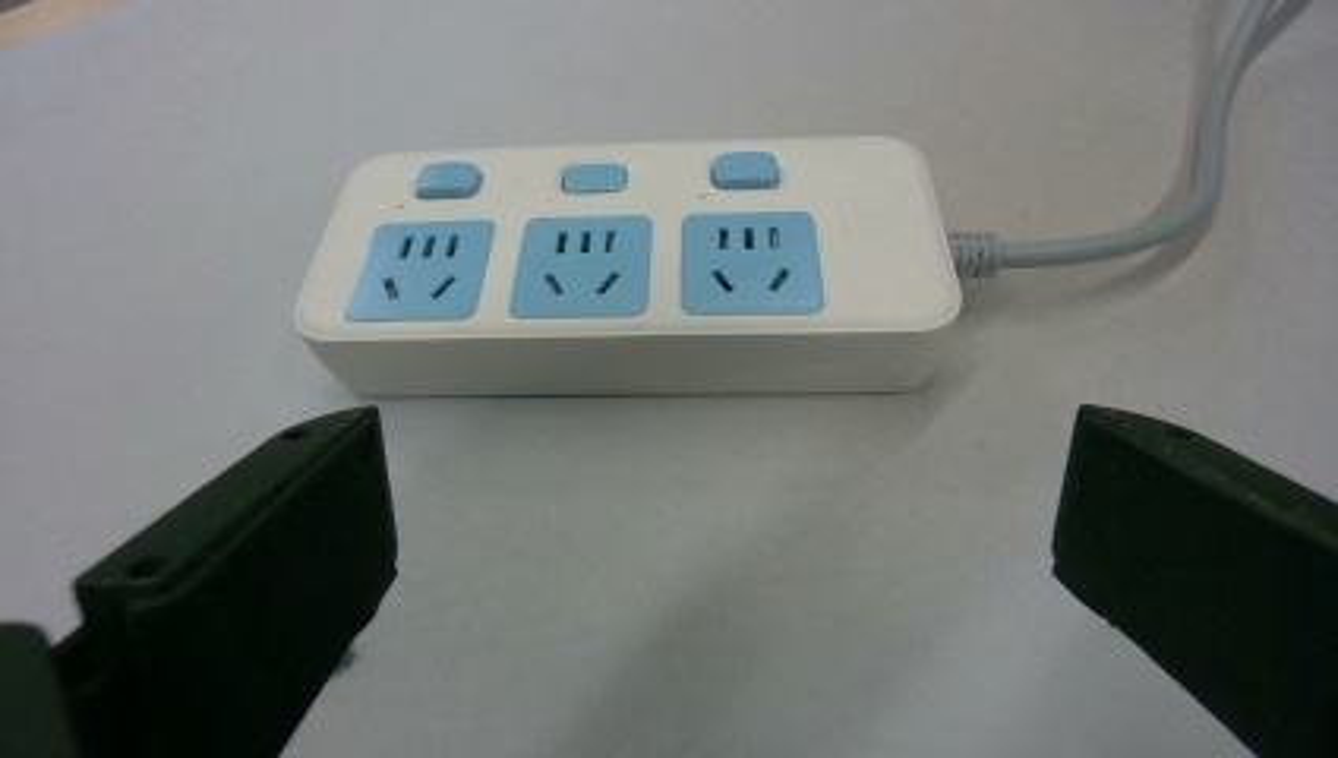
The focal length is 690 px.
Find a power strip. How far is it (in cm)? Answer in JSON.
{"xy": [670, 266], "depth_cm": 17.6}
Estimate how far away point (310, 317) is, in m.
0.174
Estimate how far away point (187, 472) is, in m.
0.183
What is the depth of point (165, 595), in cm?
5.6
